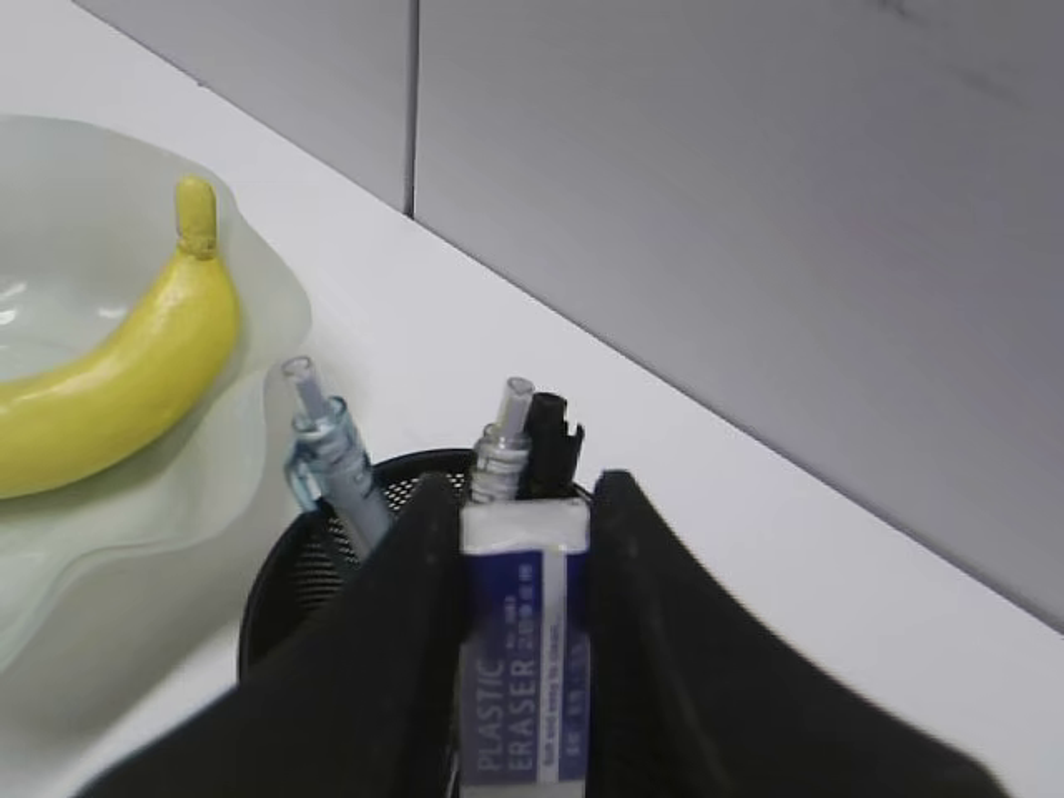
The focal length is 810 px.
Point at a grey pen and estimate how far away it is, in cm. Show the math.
Location: (326, 464)
Endpoints: (287, 474), (363, 445)
Apparent size = sqrt((363 - 287)^2 + (474 - 445)^2) = 81 px
Physical size: about 1.4 cm
Depth = focal length * physical size / apparent size = 810 * 1.4 / 81 = 14.0 cm
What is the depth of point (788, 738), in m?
0.06
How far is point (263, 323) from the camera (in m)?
0.27
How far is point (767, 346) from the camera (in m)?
0.29
